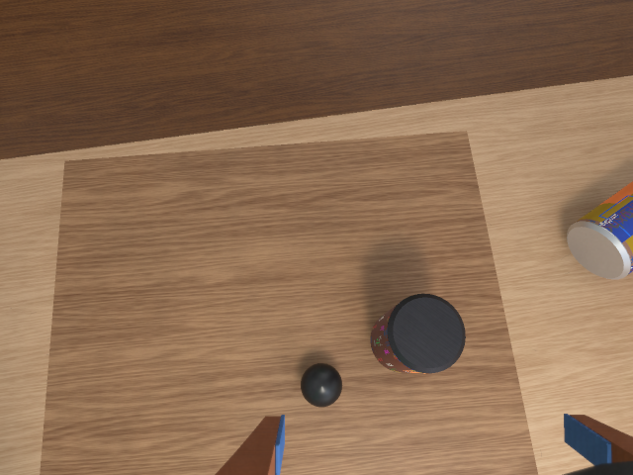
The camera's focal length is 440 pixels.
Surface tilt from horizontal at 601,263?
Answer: 90 degrees
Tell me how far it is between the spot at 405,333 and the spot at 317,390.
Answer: 12 cm
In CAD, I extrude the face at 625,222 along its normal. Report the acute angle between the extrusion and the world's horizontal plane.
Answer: 73 degrees
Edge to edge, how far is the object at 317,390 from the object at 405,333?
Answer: 4 cm
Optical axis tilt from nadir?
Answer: 17 degrees
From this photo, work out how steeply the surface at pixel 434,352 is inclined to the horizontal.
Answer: 0 degrees
